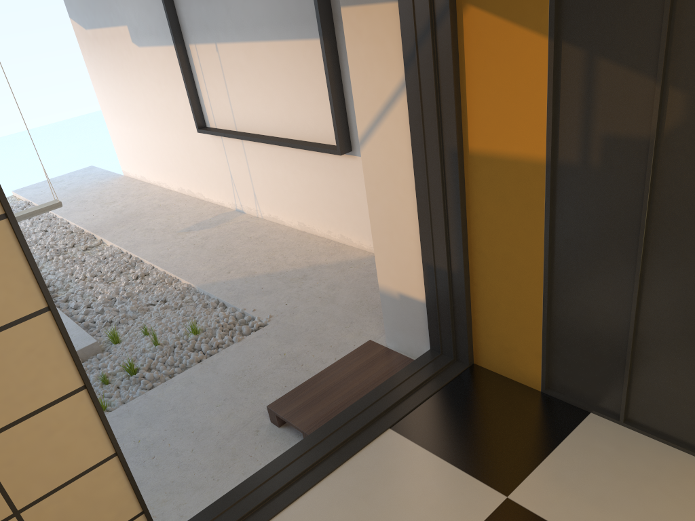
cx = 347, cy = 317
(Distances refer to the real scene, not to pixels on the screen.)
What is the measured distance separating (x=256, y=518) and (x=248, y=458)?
516mm

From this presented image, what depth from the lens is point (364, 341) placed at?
3426 mm

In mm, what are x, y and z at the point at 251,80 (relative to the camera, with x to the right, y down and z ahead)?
(-733, -1808, 4574)

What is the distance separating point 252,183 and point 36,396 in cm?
391

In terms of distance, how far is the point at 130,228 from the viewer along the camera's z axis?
5.71 m

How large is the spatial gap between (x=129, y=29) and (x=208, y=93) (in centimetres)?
134

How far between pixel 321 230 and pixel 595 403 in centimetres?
285

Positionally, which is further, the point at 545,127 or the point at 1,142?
the point at 1,142

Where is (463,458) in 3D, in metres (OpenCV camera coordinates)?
(0.46, 0.56, 2.36)

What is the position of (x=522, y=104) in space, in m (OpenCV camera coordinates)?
(0.61, -0.74, 2.08)

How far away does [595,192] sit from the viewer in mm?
2047

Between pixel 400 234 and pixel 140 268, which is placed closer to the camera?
pixel 400 234

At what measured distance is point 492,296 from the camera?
2594 mm

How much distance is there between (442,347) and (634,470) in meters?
1.03

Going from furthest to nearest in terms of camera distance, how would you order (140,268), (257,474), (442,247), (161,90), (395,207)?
(161,90) → (140,268) → (395,207) → (442,247) → (257,474)

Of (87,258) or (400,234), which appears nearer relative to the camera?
(400,234)

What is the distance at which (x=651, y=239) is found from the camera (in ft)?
6.48

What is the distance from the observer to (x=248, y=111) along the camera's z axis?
15.7 feet

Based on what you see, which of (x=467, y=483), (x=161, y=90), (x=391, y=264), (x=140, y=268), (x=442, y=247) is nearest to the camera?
(x=467, y=483)

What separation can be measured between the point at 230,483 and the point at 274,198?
3051 mm

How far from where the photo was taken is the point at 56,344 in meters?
1.62

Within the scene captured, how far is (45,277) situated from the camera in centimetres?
507

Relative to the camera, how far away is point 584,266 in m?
2.21
